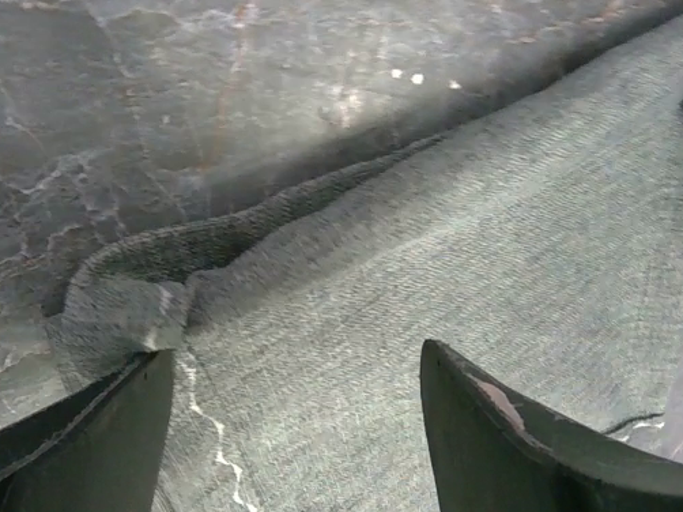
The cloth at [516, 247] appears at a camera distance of 7.9in.
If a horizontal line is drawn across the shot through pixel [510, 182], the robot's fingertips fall below it.
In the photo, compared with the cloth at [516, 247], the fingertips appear lower.
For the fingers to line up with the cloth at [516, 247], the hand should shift 3.0in to the right.
